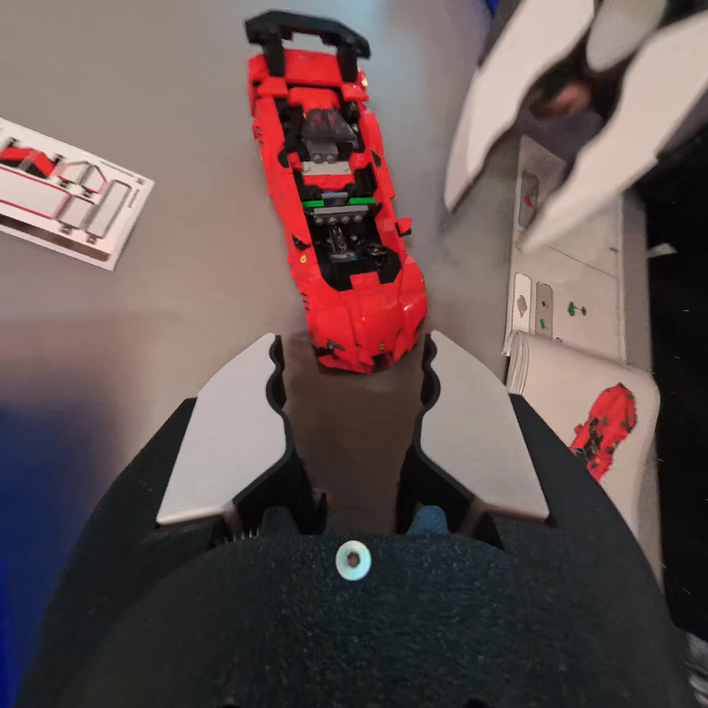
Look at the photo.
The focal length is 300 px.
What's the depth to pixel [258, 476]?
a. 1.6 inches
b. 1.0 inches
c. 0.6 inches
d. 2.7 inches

d.

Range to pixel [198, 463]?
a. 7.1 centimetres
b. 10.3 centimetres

a.

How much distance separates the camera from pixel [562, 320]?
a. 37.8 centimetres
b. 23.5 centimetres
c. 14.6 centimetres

b.

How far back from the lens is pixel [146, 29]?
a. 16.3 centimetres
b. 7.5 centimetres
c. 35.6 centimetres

a.

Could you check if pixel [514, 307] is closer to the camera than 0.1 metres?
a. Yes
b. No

b.

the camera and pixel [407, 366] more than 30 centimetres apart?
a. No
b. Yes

a.

